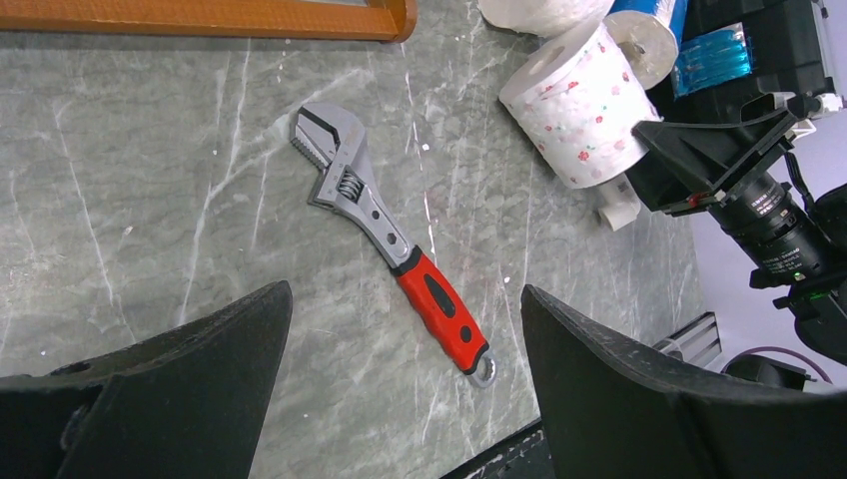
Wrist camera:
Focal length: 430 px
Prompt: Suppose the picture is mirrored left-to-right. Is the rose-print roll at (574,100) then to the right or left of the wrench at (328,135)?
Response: Left.

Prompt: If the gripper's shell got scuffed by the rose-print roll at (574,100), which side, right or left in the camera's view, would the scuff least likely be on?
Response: Left.

